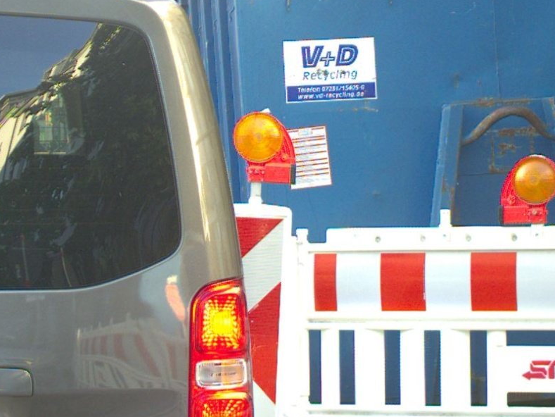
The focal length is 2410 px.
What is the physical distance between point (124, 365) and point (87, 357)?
0.26 feet

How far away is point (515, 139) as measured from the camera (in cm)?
1177

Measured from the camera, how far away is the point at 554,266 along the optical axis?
1020 cm

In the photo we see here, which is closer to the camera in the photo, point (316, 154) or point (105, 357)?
point (105, 357)

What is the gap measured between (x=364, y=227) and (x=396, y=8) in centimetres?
106

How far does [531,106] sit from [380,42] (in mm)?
791

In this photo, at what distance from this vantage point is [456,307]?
10320mm

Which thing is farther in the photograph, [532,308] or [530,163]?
[530,163]

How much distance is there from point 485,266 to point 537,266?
0.76 ft

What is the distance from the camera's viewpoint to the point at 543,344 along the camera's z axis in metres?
11.8

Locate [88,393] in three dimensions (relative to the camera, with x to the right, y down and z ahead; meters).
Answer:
(-0.40, 0.39, 5.05)

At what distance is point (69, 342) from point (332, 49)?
6773 mm

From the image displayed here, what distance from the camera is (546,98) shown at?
38.7 feet

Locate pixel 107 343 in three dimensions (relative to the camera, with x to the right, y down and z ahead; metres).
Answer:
(-0.36, 0.28, 5.10)

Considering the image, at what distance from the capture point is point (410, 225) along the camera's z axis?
11267 millimetres

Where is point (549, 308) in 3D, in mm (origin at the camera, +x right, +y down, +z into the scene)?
(1141, 415, 10211)

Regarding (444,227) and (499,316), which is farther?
(444,227)

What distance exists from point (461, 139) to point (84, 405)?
6.88m

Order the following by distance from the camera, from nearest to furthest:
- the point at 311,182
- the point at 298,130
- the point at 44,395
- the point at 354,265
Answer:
the point at 44,395 → the point at 311,182 → the point at 354,265 → the point at 298,130

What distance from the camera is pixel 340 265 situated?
1029 cm

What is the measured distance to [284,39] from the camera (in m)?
11.6

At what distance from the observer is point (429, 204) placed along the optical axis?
38.4 ft

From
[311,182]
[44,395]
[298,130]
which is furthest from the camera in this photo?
[298,130]
